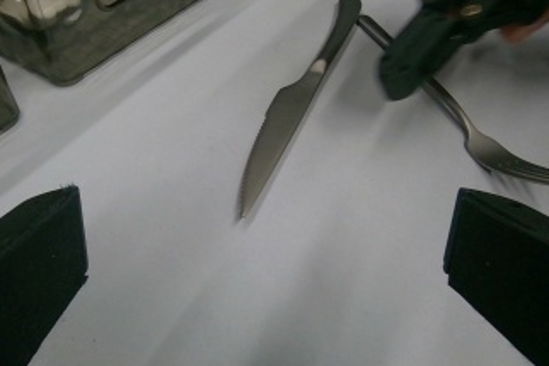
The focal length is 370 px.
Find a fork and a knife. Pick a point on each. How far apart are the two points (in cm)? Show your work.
Fork: pixel (488, 154), depth ≈ 19.9 cm
Knife: pixel (288, 109), depth ≈ 21.2 cm
Difference across the image ≈ 10.9 cm
Depth difference = 21.2 - 19.9 = 1.3 cm
Distance = √(difference across the image² + depth difference²) = √(10.9² + 1.3²) = 11.0 cm
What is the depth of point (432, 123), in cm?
21.6
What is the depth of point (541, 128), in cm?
22.2
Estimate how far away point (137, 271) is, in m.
0.146
